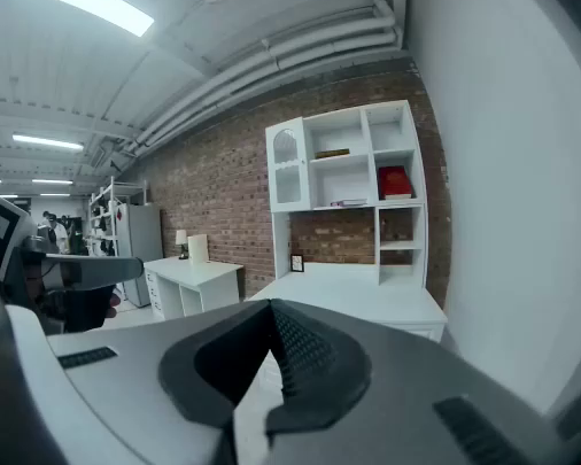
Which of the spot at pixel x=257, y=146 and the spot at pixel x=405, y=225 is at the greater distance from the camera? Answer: the spot at pixel x=257, y=146
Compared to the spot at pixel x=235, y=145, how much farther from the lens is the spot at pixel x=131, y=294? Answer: 0.32 meters
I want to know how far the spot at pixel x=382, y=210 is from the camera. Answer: 1.25 meters
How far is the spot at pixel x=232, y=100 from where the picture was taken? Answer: 1.49 meters
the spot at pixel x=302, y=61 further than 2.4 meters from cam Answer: no
